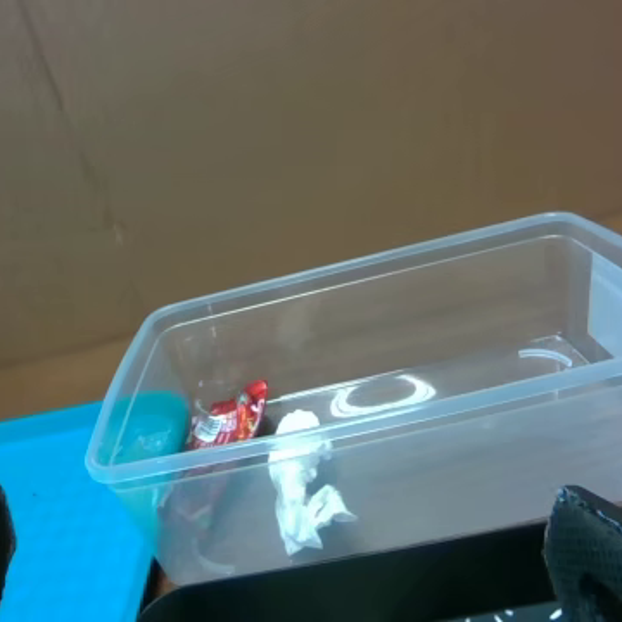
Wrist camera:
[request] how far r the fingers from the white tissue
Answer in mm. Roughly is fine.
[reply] approx 206 mm
